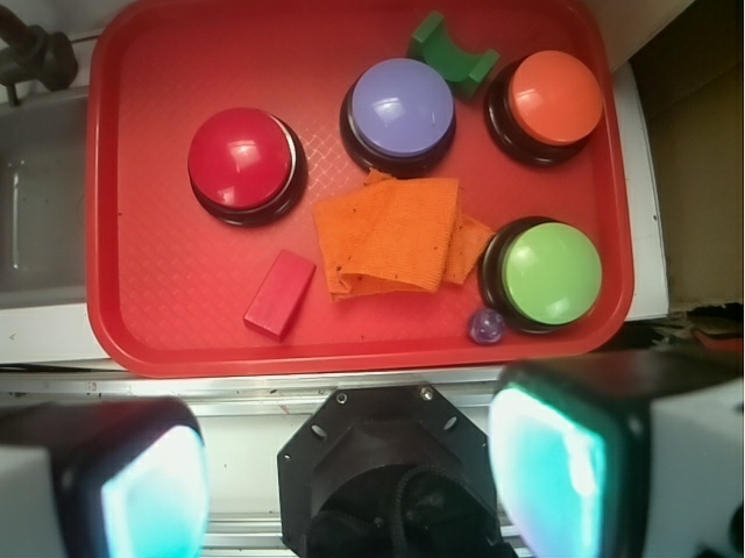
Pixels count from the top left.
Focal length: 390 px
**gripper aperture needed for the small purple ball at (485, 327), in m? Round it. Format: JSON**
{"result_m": 0.03}

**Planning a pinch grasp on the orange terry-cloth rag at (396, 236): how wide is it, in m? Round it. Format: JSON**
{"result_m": 0.08}

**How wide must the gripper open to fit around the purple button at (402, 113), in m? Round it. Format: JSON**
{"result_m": 0.08}

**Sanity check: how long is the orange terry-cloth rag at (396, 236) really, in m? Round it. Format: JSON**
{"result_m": 0.13}

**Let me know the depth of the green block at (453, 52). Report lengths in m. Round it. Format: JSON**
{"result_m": 0.29}

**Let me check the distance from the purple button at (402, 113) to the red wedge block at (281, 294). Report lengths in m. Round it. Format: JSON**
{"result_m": 0.16}

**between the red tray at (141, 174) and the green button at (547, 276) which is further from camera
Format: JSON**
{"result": "red tray"}

